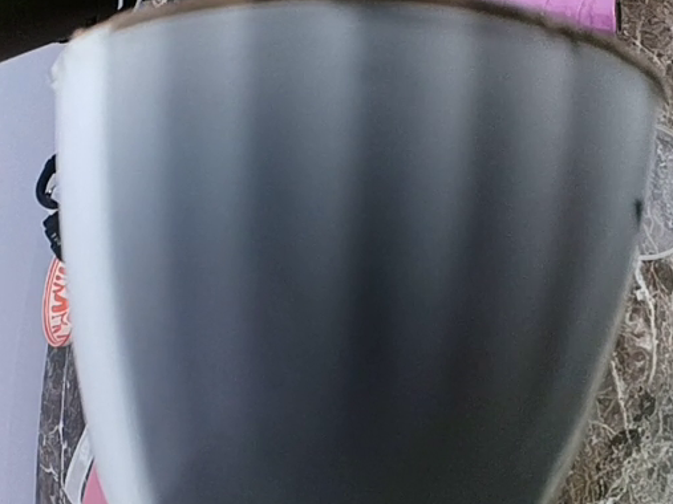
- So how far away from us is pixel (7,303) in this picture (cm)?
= 50.2
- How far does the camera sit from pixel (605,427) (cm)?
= 16.4
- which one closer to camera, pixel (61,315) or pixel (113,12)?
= pixel (113,12)
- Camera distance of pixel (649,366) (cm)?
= 15.9
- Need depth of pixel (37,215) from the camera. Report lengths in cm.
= 54.6
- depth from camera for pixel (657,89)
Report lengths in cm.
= 17.9
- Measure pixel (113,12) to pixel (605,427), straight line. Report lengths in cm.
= 22.9
